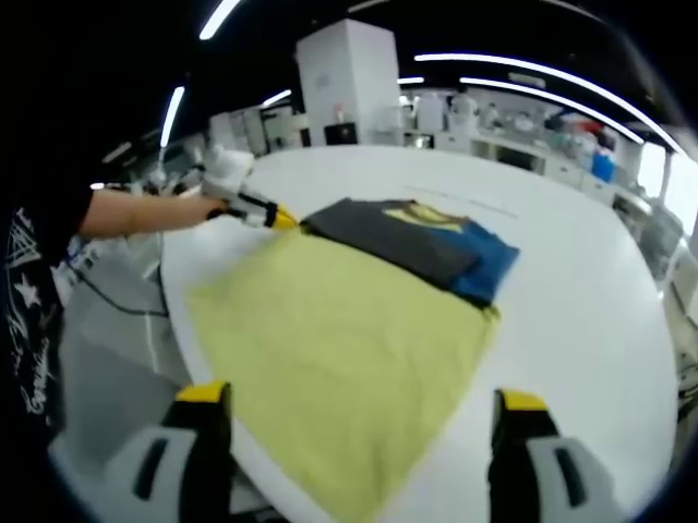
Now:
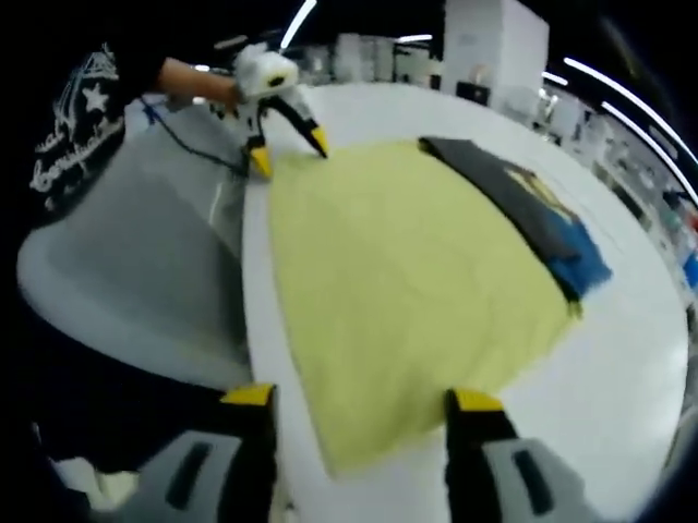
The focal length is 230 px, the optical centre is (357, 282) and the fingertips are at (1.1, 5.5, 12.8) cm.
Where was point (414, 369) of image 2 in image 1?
[371, 434]
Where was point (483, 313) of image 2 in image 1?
[406, 367]
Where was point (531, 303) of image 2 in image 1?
[446, 334]
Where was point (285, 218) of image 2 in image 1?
[218, 355]
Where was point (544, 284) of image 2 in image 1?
[453, 308]
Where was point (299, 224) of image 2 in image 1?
[231, 358]
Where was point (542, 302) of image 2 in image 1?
[456, 325]
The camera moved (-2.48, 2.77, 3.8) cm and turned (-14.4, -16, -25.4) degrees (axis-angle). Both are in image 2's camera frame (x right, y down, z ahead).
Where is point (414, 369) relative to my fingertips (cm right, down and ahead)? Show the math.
Match in image 1: (371, 434)
Lens distortion: too large to triangulate
Estimated depth ≈ 12.8 cm
Right of the camera ≈ 3.4 cm
Down from the camera ≈ 5.2 cm
From the fingertips = (right, down, depth) − fingertips = (3.4, 5.2, 12.8) − (1.1, 5.5, 12.8) = (2.3, -0.3, 0.0) cm
Would closing now pinch that exact spot? maybe
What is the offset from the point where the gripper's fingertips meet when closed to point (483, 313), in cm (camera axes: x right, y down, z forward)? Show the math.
Match in image 1: (406, 367)
Lens distortion: too large to triangulate
Estimated depth ≈ 14.9 cm
Right of the camera ≈ 9.2 cm
Down from the camera ≈ 2.3 cm
From the fingertips = (right, down, depth) − fingertips = (9.2, 2.3, 14.9) − (1.1, 5.5, 12.8) = (8.1, -3.2, 2.1) cm
Would closing now pinch that exact spot? no
